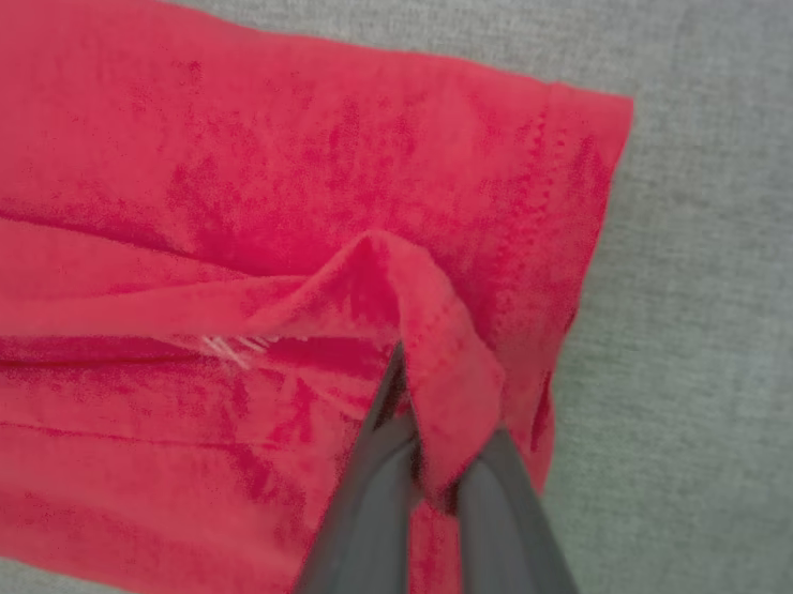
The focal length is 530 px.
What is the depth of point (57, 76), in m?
0.118
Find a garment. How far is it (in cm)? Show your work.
Location: (64, 154)
Endpoints: (64, 573), (191, 10)
Size in the image = sqrt((191 - 64)^2 + (573 - 10)^2) = 577 px
Real size ≈ 14.0 cm
Depth = focal length * real size / size in the image = 530 * 14.0 / 577 = 12.9 cm
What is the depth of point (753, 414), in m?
0.117
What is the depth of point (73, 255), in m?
0.119
